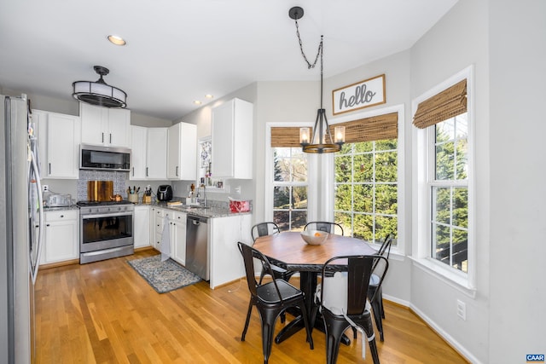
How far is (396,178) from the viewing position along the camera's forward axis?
8.80ft

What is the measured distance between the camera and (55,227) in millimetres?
3576

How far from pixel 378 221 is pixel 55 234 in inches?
186

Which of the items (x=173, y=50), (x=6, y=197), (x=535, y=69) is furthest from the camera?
(x=173, y=50)

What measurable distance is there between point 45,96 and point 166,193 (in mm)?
2580

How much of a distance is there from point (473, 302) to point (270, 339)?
1578mm

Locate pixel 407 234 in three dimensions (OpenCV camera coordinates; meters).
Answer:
(1.48, 0.58, 2.55)

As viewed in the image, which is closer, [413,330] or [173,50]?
[413,330]

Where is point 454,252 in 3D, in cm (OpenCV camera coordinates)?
(166, 65, 212)

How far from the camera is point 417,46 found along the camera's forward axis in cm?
242

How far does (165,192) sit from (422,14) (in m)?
5.07

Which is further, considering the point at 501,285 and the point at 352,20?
the point at 352,20

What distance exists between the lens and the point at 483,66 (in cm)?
170

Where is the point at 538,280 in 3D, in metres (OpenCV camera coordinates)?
(1.71, 0.64, 1.49)

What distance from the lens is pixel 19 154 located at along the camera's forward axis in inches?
52.3

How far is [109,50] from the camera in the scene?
8.55ft

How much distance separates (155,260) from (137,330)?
1.94m

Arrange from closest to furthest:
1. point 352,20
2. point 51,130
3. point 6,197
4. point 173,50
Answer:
point 6,197 < point 352,20 < point 173,50 < point 51,130

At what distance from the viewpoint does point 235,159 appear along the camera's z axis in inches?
130

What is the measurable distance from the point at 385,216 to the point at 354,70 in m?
1.88

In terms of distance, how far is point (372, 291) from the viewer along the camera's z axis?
2.03 meters

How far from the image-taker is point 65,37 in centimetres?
235

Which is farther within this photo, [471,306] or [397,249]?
[397,249]
